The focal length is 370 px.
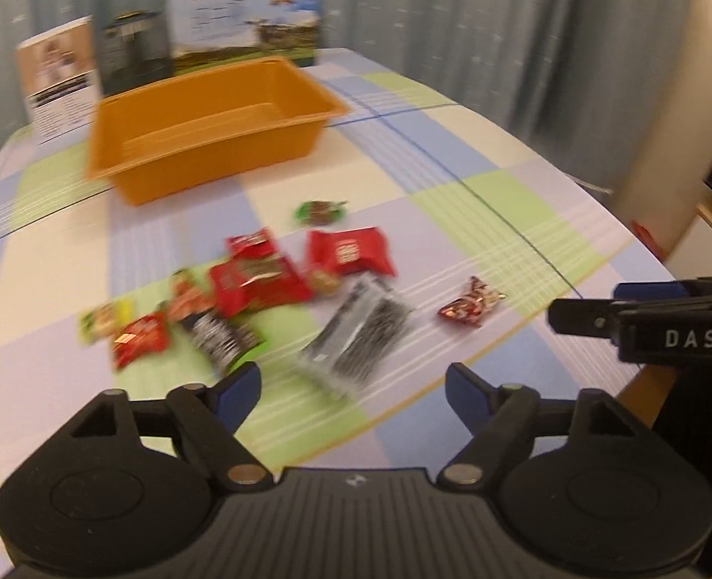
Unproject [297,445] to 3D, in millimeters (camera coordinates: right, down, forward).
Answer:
(-34, 90, 199)

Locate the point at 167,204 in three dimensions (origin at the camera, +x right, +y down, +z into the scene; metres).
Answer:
(-0.188, -0.083, 0.328)

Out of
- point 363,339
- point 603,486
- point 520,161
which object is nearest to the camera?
point 603,486

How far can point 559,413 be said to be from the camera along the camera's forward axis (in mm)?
84

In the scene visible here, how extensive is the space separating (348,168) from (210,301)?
0.225m

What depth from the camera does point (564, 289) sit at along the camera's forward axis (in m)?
0.291

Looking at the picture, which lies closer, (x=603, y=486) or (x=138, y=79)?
(x=603, y=486)

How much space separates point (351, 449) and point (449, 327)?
113mm

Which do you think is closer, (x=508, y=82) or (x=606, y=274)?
(x=606, y=274)

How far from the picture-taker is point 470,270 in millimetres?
299

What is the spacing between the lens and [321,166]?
384mm

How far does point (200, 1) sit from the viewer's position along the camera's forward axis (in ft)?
1.393

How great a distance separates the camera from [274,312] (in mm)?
258

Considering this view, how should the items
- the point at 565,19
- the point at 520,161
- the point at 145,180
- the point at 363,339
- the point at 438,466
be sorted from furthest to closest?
the point at 565,19 → the point at 520,161 → the point at 145,180 → the point at 363,339 → the point at 438,466

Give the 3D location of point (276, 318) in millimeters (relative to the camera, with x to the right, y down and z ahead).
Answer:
(-56, 20, 255)

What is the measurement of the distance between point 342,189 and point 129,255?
214 millimetres

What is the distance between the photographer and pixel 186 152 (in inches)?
11.61

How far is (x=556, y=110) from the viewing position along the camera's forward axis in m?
1.167

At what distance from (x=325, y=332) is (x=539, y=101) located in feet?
4.764

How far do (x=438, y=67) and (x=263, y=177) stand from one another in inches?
39.47

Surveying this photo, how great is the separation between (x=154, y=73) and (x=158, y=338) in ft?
1.654

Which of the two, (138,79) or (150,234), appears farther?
(138,79)

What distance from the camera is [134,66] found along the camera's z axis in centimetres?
43.6
